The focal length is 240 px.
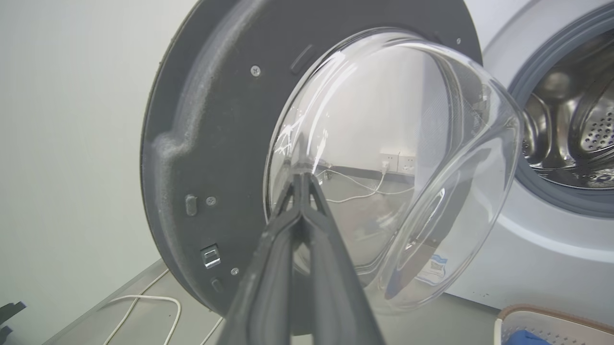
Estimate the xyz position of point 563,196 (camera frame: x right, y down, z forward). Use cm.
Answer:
(46.5, 5.5, 39.8)

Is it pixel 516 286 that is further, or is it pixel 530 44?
pixel 516 286

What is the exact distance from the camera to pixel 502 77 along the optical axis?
0.38m

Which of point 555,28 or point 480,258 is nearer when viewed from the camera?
point 555,28

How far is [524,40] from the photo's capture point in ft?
1.15

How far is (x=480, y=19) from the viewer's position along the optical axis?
35.2 centimetres

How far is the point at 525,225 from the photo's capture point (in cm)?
44.7

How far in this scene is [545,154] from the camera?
0.40 meters

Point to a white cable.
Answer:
(141,296)

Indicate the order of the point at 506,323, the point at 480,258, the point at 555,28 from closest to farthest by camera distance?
the point at 555,28, the point at 506,323, the point at 480,258

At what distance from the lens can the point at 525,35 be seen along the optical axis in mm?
348

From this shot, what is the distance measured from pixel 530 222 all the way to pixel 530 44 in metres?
0.33

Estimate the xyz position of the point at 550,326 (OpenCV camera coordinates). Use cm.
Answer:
(45.6, 29.9, 40.0)

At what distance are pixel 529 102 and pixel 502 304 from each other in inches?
18.07

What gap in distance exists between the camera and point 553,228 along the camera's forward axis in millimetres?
422

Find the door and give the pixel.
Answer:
[206, 143]

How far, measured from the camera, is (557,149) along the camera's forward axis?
393 millimetres

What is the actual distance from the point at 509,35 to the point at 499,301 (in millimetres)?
560

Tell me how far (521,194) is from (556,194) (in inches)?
2.07
